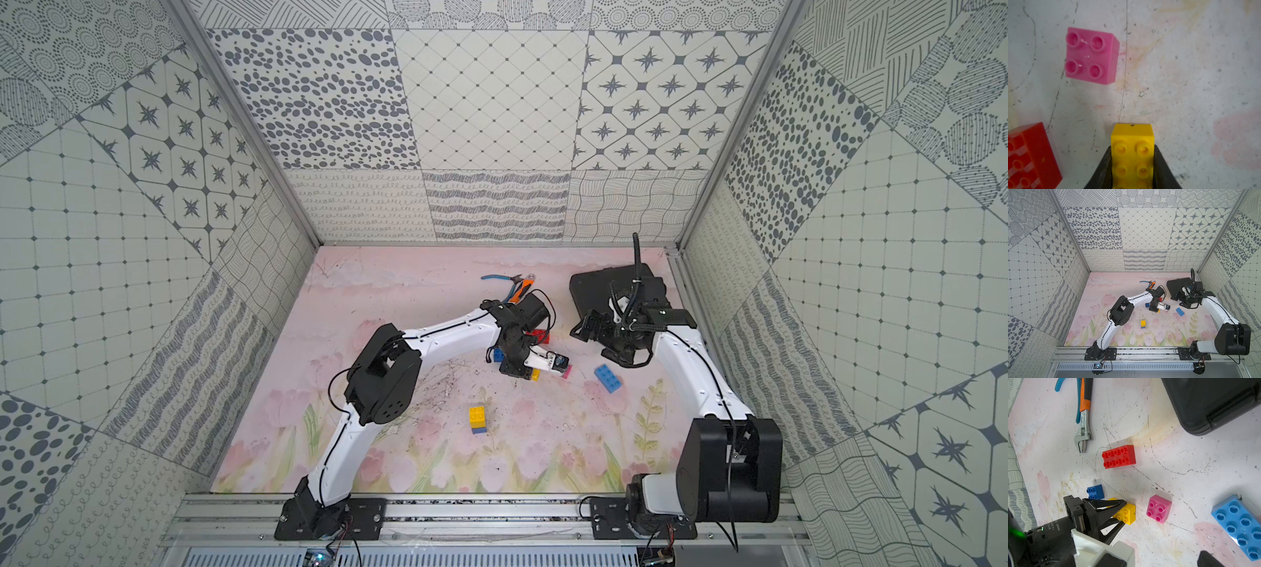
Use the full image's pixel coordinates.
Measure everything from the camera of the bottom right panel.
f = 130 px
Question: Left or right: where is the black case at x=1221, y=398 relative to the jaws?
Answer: Relative to my fingers, the black case at x=1221, y=398 is on my right.

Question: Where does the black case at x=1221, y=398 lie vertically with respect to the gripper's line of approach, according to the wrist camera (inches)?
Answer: From the hand camera's perspective, the black case at x=1221, y=398 is offset from the gripper centerline by 4.0 inches up.

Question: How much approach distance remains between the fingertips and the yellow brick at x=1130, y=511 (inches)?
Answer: The approach-axis offset between the TCP and the yellow brick at x=1130, y=511 is 5.3 inches.

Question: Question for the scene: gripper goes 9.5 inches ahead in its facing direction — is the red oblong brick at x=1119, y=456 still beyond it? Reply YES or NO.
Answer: NO

